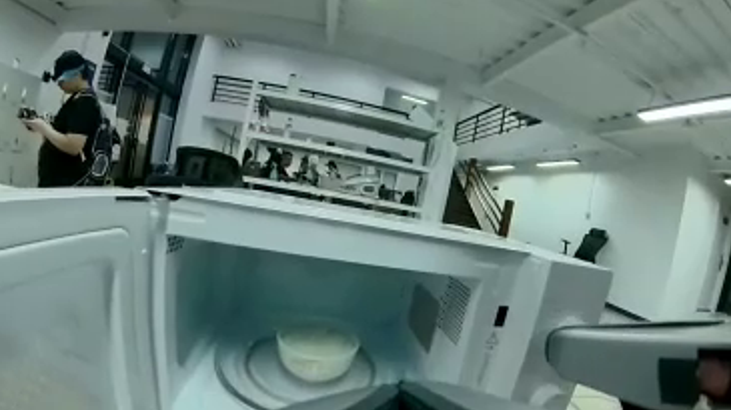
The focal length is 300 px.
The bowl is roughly 3.5 inches across.
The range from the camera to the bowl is 13.0 inches.
